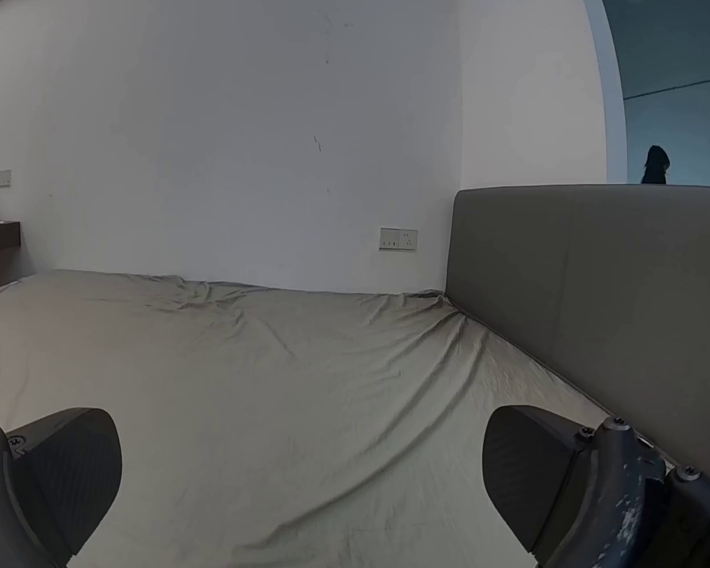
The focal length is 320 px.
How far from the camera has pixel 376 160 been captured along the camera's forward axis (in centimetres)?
135.5

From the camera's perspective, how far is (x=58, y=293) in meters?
0.90

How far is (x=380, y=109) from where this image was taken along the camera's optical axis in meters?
1.30

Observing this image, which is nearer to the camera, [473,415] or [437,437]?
[437,437]

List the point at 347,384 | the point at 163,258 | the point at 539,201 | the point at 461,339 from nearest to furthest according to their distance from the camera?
the point at 347,384, the point at 539,201, the point at 461,339, the point at 163,258

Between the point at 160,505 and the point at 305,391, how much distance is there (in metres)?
0.38

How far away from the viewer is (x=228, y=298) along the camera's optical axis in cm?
118.0

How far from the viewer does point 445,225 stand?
1477 millimetres

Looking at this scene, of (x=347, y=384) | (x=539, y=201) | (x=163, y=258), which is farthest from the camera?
(x=163, y=258)

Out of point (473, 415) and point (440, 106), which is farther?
point (440, 106)

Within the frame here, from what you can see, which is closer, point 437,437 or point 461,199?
point 437,437

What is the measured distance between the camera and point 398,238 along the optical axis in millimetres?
1456

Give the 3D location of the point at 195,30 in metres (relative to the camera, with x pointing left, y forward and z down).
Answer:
(0.700, 1.051, -1.170)

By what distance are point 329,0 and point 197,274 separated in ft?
4.76

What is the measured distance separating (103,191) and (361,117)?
1258 millimetres

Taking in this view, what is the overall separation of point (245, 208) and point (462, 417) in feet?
3.77

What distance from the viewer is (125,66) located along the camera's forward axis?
1021 mm

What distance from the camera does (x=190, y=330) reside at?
853 millimetres

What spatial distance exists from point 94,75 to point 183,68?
513 millimetres

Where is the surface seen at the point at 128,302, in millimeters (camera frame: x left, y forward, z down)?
(794, 956, 85)

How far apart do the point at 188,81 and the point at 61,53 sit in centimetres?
87.2

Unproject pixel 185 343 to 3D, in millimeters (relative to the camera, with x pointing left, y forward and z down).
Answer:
(442, 770, 168)

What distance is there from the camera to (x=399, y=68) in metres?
1.27
